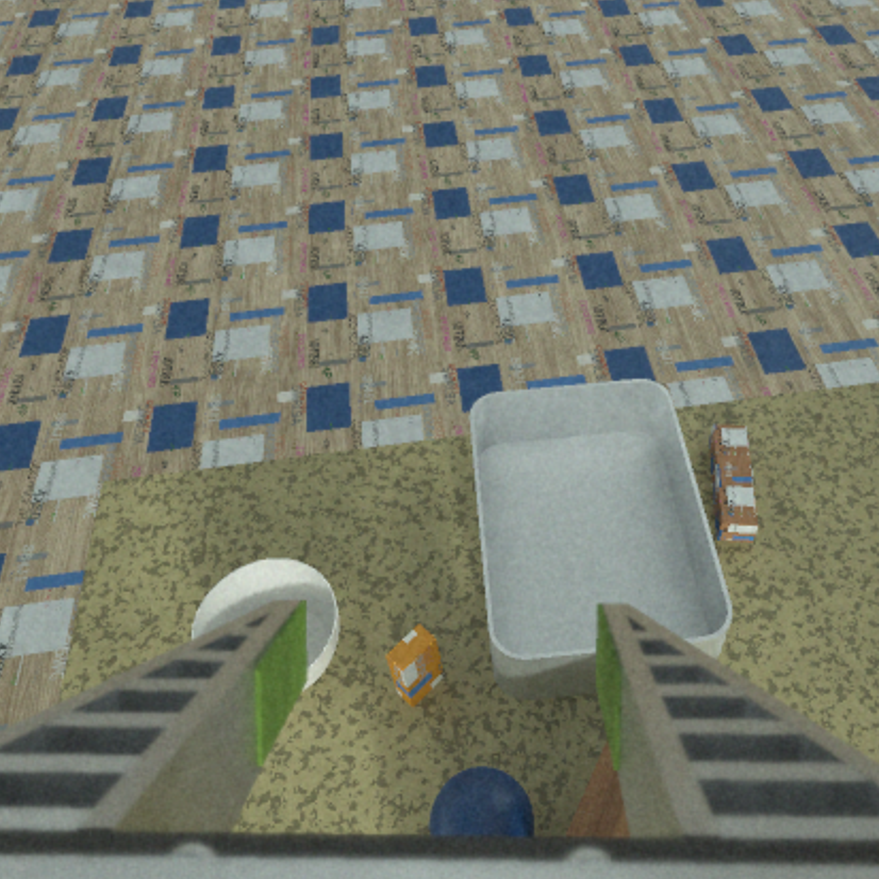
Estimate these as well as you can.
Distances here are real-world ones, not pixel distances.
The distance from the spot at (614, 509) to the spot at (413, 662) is 19.3cm.
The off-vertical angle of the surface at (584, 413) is 0°.
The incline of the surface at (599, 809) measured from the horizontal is 0°.
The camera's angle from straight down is 38°.
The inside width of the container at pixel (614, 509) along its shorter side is 13.8cm.
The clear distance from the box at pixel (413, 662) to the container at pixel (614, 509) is 3.1cm.
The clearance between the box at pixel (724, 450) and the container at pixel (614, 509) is 2.0cm.
